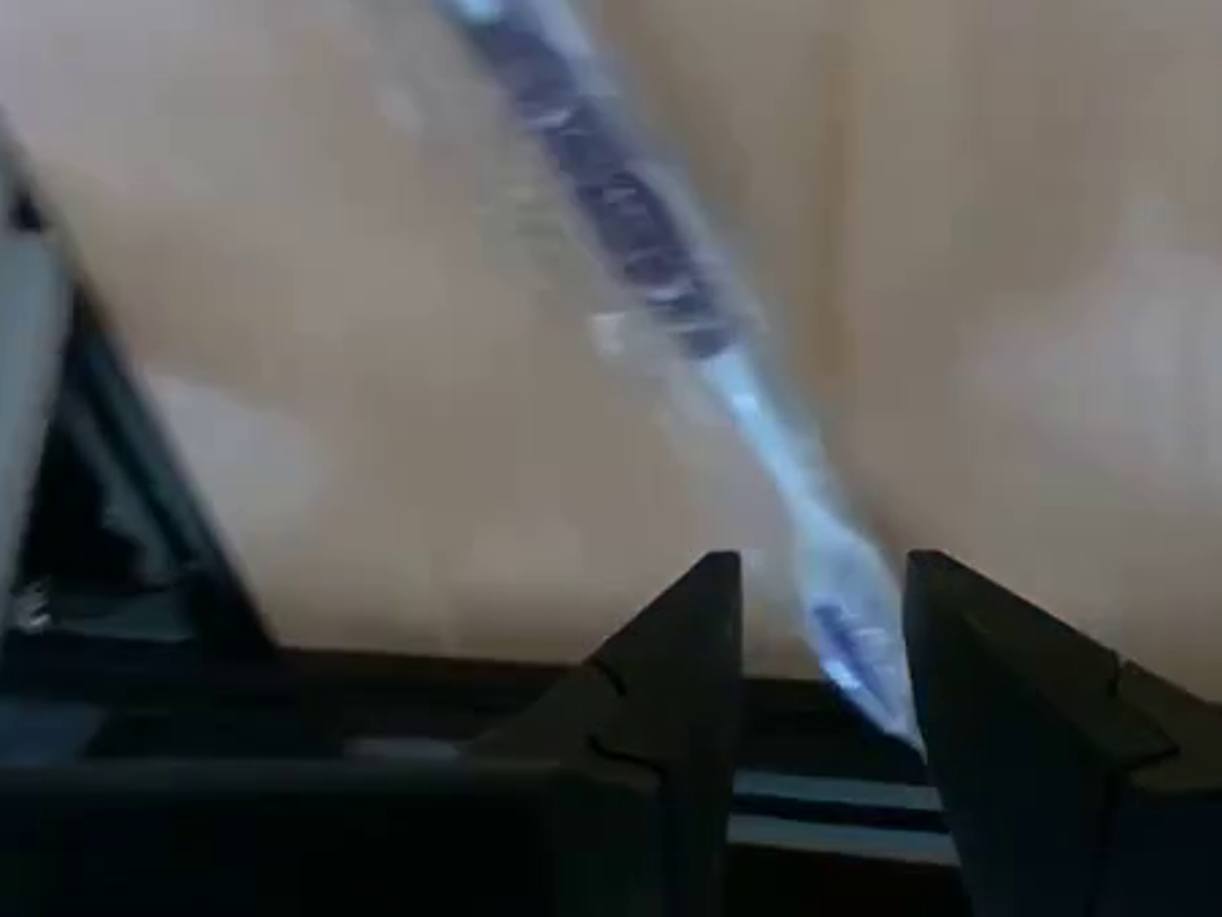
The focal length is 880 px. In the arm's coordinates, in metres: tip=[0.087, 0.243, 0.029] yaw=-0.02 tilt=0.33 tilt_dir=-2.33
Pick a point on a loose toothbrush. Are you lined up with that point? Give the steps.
Loose toothbrush: pixel (652, 285)
Spot straight below the gripper: (851, 447)
Gap right in the image ≈ -0.029 m
Gap up in the image ≈ 0.024 m
Image right, in the arm's axes = (cos(yaw), sin(yaw)) = (cos(-0.02), sin(-0.02)) = (1.000, -0.020)
Image up, in the arm's axes = (-sin(yaw), cos(yaw)) = (0.020, 1.000)
Move = gap right × image right + gap up × image up = -0.029 × (1.000, -0.020) + 0.024 × (0.020, 1.000) = (-0.029, 0.025) m
Target = tip + move = (0.087, 0.243) + (-0.029, 0.025) = (0.058, 0.268) m
Length of the move = √((-0.029)² + 0.025²) = 0.038 m
Lined up (within 0.02 m)? 0.038 ≥ 0.02, so no
